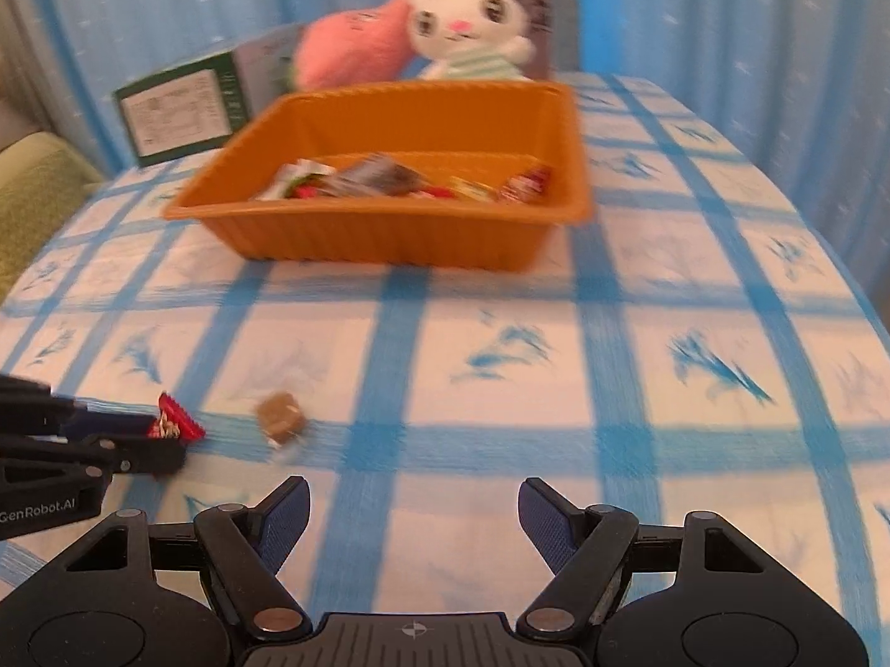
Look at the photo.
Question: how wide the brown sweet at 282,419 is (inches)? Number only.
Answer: 0.9

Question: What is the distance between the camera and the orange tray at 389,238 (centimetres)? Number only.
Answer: 27.3

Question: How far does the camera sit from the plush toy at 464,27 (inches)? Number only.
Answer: 14.5

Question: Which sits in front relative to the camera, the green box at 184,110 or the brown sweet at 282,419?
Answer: brown sweet

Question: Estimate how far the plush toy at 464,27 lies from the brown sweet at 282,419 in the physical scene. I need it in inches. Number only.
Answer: 16.4

